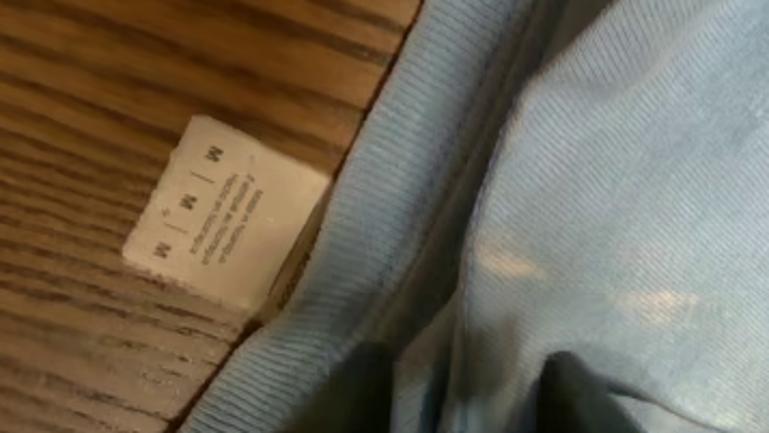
Prompt: If the end effector should aim straight at the small tag, what in-plane move is needed?
Response: 3.6 centimeters left and 1.4 centimeters up, then it's aligned.

Prompt: Gripper-to-cloth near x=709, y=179 alignment offset, please.
Response: The offset is 3.9 centimeters right and 1.6 centimeters up.

Prompt: How much reach is still needed along the approach axis to get level with the cloth?
Response: That'd be 2.6 centimeters.

